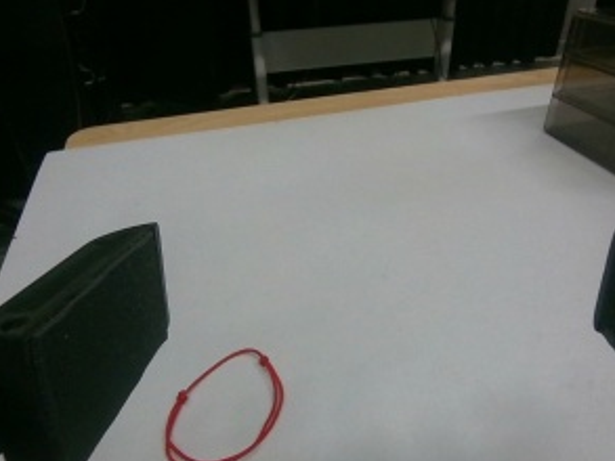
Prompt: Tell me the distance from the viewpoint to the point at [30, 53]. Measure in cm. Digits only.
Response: 117.2

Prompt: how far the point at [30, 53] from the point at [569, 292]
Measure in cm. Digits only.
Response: 133.6

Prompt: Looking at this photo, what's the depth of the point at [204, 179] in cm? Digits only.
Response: 35.8

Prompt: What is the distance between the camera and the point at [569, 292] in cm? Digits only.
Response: 24.1

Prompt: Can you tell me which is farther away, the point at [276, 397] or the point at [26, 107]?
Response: point at [26, 107]

